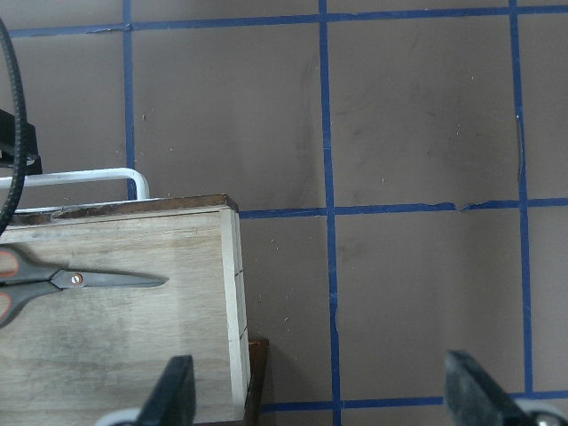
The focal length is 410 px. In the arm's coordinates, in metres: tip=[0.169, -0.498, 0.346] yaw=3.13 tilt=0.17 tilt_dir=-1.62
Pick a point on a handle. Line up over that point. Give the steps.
Handle: pixel (16, 295)
Spot straight below the gripper: (297, 280)
Error right in the picture ≈ -0.218 m
Error up in the picture ≈ 0.011 m, ignoring height (the point only appears below the landing spot because of the viewpoint)
Picture right, in the arm's axes = (cos(yaw), sin(yaw)) = (cos(3.13), sin(3.13)) = (-1.000, 0.012)
Picture up, in the arm's axes = (-sin(yaw), cos(yaw)) = (-0.012, -1.000)
Move = error right · picture right + error up · picture up = -0.218 · (-1.000, 0.012) + 0.011 · (-0.012, -1.000) = (0.218, -0.014) m
Goal = tip + move = (0.169, -0.498) + (0.218, -0.014) = (0.387, -0.512) m
Distance to move = √(0.218² + (-0.014)²) = 0.218 m
Lined up before moving (within 0.02 m)? 0.218 ≥ 0.02, so no
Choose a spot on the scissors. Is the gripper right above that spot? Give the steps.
Scissors: pixel (30, 280)
Spot straight below the gripper: (297, 280)
Error right in the picture ≈ -0.209 m
Error up in the picture ≈ 0.023 m
Picture right, in the arm's axes = (cos(yaw), sin(yaw)) = (cos(3.13), sin(3.13)) = (-1.000, 0.012)
Picture up, in the arm's axes = (-sin(yaw), cos(yaw)) = (-0.012, -1.000)
Move = error right · picture right + error up · picture up = -0.209 · (-1.000, 0.012) + 0.023 · (-0.012, -1.000) = (0.209, -0.026) m
Goal = tip + move = (0.169, -0.498) + (0.209, -0.026) = (0.378, -0.524) m
Distance to move = √(0.209² + (-0.026)²) = 0.211 m
Lined up (within 0.02 m)? 0.211 ≥ 0.02, so no
